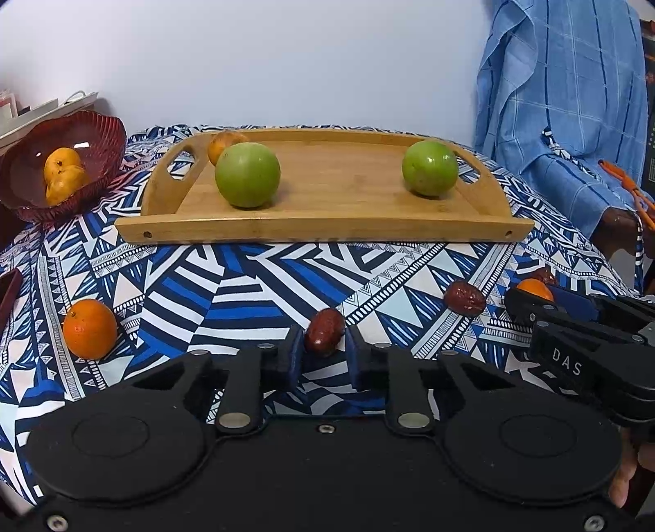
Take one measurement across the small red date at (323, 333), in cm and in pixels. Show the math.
Physical span ≈ 2.7 cm
Edges: (314, 352), (336, 309)
Span in pixels = √((336 − 314)² + (352 − 309)²) = 48 px
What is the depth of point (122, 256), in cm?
22.5
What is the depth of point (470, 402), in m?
0.062
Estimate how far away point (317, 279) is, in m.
0.214
